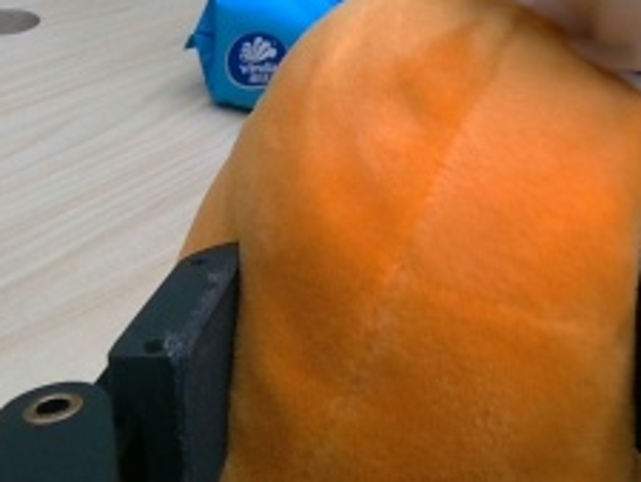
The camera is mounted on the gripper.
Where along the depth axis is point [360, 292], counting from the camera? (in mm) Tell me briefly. The distance from the camera to point [360, 292] is 76 mm.
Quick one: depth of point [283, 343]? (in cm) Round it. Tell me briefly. Relative to the camera, point [283, 343] sits at a depth of 8 cm.
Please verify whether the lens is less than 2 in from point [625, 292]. No.
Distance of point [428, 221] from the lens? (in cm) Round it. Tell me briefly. In camera coordinates, point [428, 221] has a depth of 8 cm.
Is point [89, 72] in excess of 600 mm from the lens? No.
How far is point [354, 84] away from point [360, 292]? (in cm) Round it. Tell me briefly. Straight-line distance, point [354, 84] to point [360, 292]: 3 cm.
